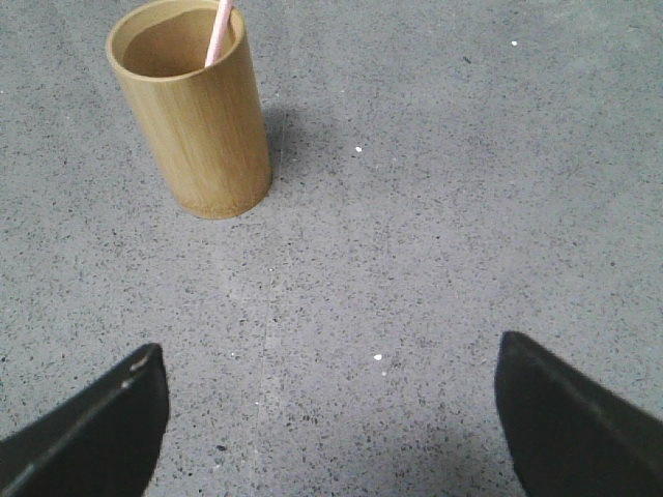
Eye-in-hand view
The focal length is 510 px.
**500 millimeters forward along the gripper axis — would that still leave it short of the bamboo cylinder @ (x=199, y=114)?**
nope

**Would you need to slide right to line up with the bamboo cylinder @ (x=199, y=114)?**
nope

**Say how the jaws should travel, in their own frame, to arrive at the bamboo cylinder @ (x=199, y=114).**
79 millimeters left; 33 millimeters up; 205 millimeters forward

